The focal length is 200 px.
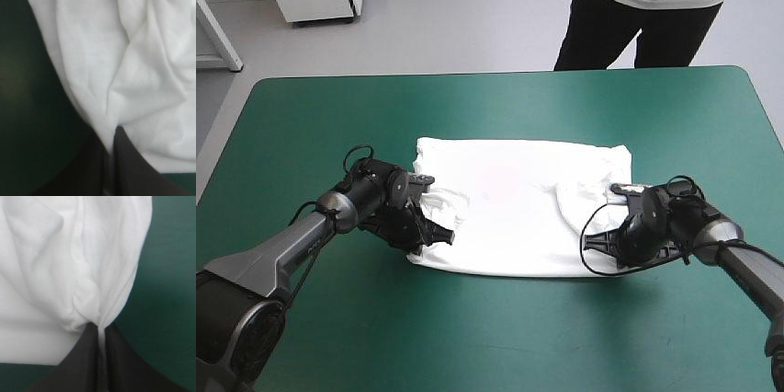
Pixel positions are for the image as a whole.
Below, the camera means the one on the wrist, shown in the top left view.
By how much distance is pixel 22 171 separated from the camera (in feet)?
0.52

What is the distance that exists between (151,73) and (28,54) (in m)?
0.07

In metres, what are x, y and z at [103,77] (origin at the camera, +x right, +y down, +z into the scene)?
(0.003, -0.012, 0.119)

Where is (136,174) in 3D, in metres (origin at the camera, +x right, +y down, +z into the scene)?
(0.013, 0.027, 0.071)

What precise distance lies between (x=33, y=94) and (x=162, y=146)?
0.293 ft

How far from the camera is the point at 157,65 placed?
111 mm

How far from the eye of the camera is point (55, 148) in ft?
0.49

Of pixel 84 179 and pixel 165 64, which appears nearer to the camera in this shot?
pixel 84 179

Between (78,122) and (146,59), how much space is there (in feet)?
0.20

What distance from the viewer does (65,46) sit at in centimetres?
11.2

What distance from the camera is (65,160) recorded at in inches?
6.01

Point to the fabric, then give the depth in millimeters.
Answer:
(150, 81), 115 millimeters

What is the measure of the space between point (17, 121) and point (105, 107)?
6.4 cm

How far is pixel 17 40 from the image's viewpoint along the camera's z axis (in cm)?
12.0

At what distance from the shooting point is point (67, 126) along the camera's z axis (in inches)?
5.57

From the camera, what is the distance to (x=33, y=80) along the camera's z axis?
5.10 inches

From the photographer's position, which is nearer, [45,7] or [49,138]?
[45,7]
